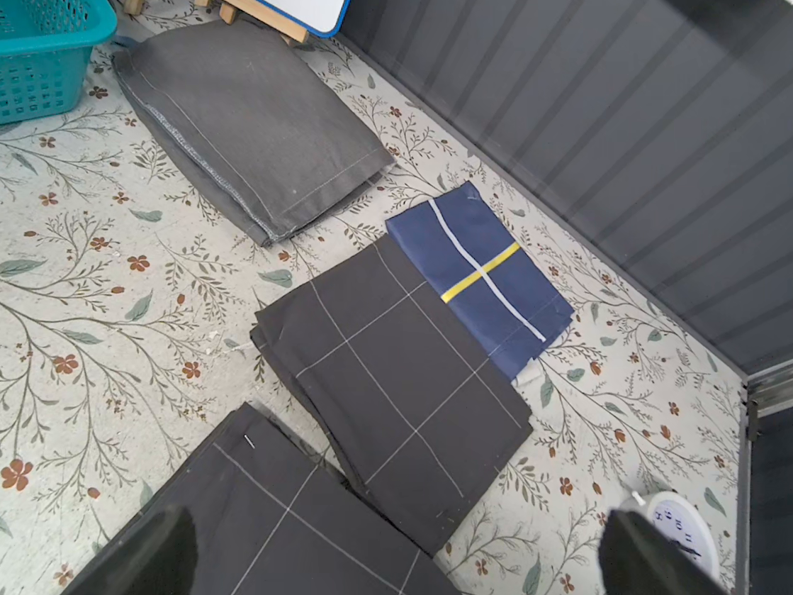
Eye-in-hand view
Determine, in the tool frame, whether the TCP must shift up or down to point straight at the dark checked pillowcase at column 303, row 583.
The gripper should go down.
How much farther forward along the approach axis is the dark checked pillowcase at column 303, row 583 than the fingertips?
Roughly 14.2cm ahead of the tips.
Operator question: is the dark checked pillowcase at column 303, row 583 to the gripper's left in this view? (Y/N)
Y
